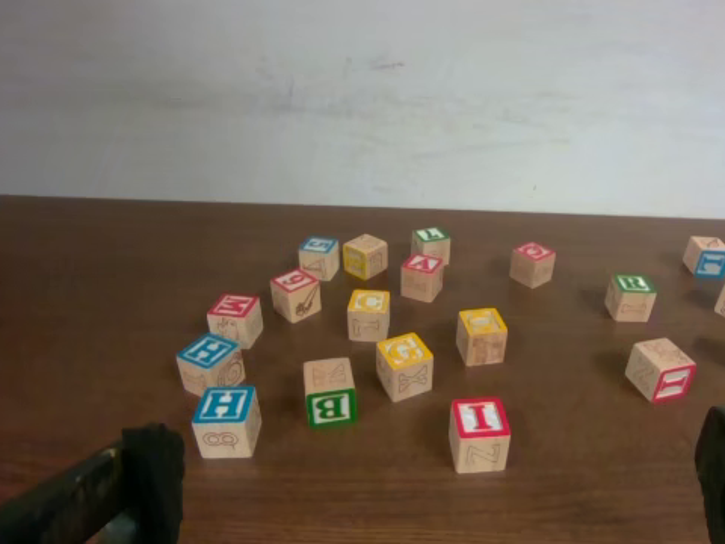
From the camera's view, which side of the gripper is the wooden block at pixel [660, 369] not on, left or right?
left
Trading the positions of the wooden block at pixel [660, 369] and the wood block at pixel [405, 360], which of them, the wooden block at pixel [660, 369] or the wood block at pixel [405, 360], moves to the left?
the wooden block
